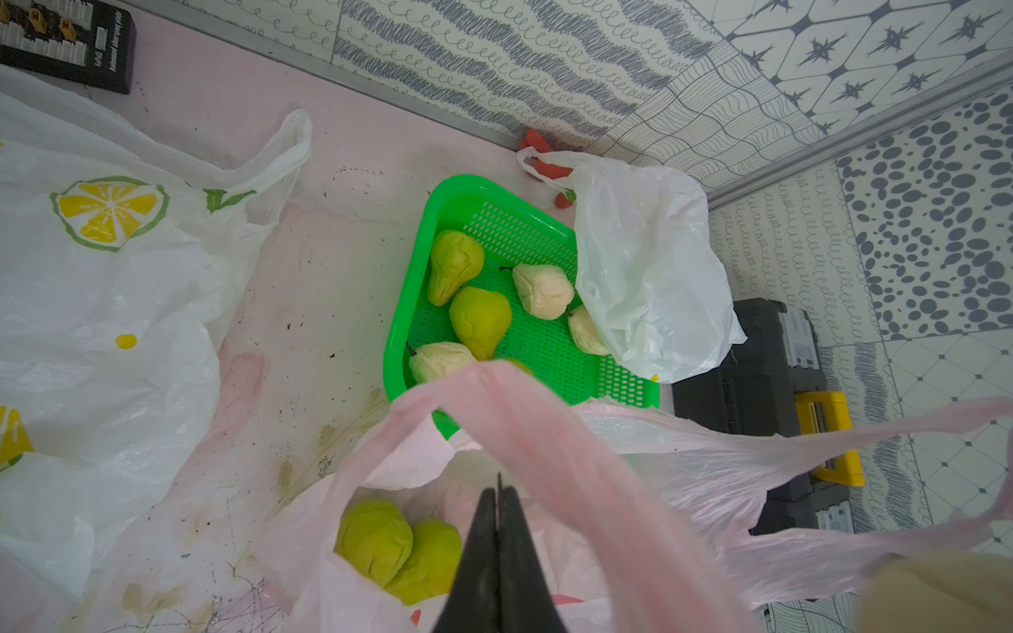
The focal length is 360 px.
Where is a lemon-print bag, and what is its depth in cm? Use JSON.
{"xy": [109, 274], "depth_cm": 24.5}
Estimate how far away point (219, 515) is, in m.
0.30
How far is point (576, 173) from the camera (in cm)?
48.7
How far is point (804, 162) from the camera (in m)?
0.69
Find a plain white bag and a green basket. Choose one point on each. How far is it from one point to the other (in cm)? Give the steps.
Plain white bag: at (647, 274), depth ≈ 47.4 cm
Green basket: at (417, 263), depth ≈ 33.9 cm
Difference across the image ≈ 27.5 cm
Depth difference = 47.4 − 33.9 = 13.5 cm
Total distance = √(difference across the image² + depth difference²) = √(27.5² + 13.5²) = 30.6 cm
